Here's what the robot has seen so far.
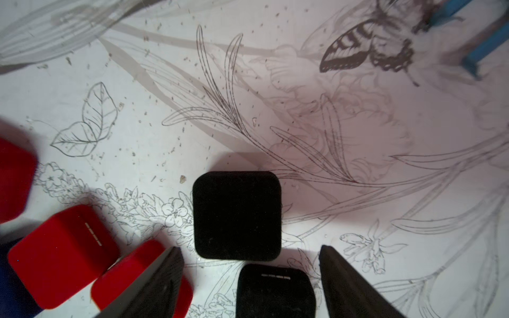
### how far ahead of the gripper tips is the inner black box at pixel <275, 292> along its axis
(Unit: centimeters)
0.7cm or so.

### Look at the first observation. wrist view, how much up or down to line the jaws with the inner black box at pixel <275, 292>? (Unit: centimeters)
Move 4.3cm down.

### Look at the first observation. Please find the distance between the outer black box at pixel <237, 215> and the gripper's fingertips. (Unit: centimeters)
My estimate: 2.8cm.

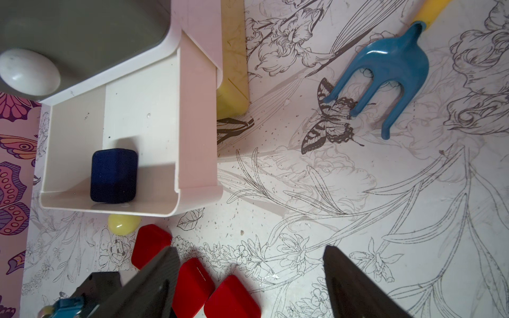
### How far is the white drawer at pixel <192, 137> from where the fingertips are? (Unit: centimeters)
I'd put it at 9.5cm.

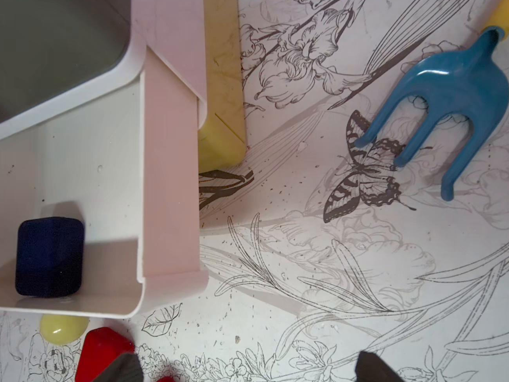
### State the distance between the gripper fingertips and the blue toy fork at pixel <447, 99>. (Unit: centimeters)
The gap is 22.0cm.

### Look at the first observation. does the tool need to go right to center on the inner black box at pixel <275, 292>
yes

